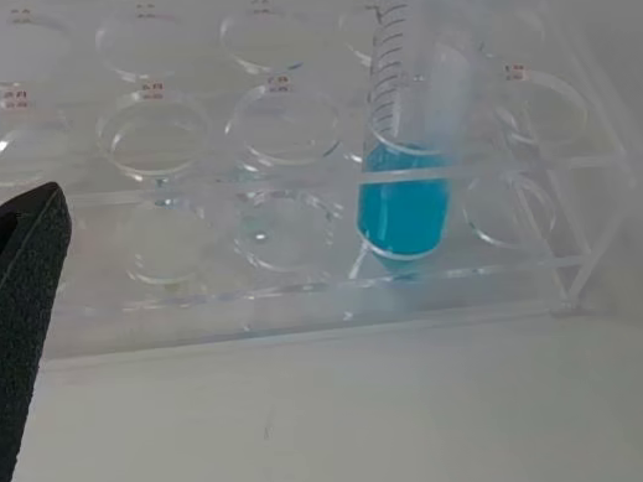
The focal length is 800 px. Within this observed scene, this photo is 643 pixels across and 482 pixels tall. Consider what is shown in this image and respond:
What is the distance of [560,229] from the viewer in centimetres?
30.5

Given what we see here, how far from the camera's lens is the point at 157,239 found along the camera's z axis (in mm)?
279

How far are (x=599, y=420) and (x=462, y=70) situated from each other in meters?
0.127

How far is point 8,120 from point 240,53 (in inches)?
3.96

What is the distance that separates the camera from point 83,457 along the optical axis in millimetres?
240

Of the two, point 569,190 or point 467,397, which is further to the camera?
point 569,190

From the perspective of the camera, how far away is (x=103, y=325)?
26.5 cm

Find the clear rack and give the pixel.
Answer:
(183,166)

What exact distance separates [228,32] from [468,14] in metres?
0.171

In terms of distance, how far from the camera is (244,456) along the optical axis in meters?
0.245

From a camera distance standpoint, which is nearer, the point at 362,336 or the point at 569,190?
the point at 362,336

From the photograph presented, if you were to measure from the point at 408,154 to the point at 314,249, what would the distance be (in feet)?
0.225

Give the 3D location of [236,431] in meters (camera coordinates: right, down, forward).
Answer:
(-0.027, 0.059, 0.249)

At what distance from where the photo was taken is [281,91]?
0.336m

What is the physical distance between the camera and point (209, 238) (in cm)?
28.2

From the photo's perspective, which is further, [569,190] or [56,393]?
[569,190]

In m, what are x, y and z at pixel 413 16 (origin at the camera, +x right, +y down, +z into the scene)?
(0.024, -0.058, 0.205)

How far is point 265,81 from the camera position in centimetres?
33.8
